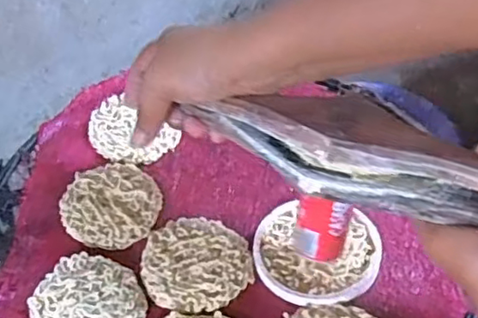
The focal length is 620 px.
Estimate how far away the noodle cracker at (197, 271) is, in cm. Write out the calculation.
Edges: (140, 264), (253, 265)
Real size ≈ 7.9 cm
Apparent size = √((253 - 140)² + (265 - 264)²) = 113 px
Depth = focal length · real size / apparent size = 620 · 7.9 / 113 = 43.3 cm
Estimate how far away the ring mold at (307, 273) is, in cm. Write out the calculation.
Edges: (252, 253), (382, 253)
Real size ≈ 9.1 cm
Apparent size = 382 - 252 = 130 px
Depth = focal length · real size / apparent size = 620 · 9.1 / 130 = 43.4 cm
